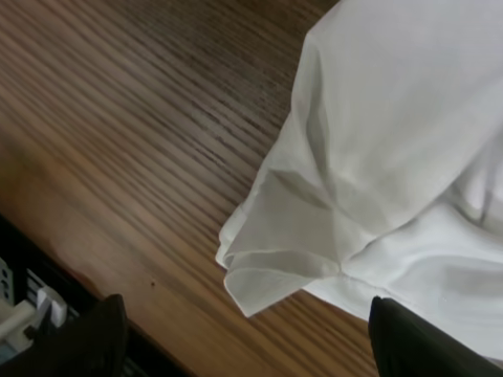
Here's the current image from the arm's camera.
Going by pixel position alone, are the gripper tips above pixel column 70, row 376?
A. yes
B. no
A

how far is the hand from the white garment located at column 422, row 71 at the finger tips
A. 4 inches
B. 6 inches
A

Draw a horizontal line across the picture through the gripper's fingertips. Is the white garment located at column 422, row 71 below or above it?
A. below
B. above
B

